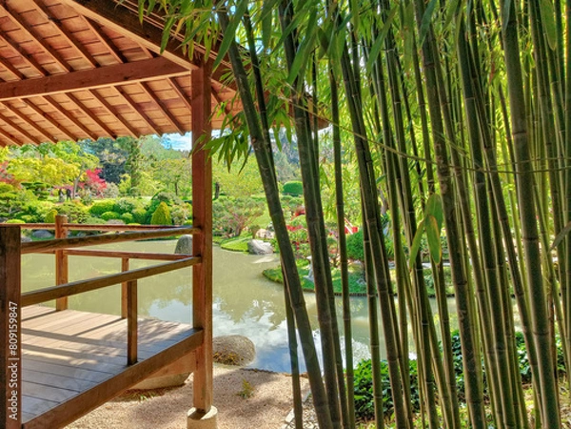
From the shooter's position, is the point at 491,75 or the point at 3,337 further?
the point at 3,337

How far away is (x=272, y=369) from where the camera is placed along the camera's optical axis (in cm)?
457

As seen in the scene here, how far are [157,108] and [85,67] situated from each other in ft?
1.98

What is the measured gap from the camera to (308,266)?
9.04m

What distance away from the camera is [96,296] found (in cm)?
727

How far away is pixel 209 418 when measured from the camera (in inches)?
114

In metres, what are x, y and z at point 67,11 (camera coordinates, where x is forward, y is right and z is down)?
(2.63, -1.35, -1.25)

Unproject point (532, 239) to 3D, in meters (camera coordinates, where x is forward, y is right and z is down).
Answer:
(0.60, 0.35, 0.04)

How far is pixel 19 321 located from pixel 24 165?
32.8 feet

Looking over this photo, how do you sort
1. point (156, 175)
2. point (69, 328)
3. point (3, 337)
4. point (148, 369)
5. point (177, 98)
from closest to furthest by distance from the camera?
point (3, 337) → point (148, 369) → point (69, 328) → point (177, 98) → point (156, 175)

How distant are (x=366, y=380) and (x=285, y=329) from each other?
269cm

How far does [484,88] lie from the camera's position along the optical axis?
1.15m

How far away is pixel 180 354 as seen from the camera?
2605 mm

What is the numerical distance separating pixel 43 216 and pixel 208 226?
11050 millimetres

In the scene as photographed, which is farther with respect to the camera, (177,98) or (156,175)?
(156,175)

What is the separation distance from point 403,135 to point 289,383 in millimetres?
3631

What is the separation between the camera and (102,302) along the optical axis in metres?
6.90

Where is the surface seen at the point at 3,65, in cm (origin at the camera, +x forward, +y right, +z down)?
(322, -213, -112)

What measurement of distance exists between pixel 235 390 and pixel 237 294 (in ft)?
13.0

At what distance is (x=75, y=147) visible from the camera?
37.8ft

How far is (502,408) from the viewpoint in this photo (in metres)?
0.81

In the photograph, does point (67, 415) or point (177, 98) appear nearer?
point (67, 415)

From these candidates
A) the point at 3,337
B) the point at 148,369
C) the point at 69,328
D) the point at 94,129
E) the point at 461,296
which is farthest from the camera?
the point at 94,129
